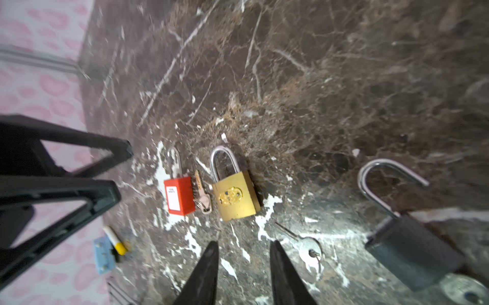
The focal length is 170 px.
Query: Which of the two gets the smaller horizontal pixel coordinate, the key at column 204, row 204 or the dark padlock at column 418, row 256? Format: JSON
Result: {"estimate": "the key"}
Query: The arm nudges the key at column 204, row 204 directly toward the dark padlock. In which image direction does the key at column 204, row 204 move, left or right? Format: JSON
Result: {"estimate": "right"}
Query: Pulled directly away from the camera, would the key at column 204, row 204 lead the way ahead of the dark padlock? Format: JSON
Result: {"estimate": "yes"}
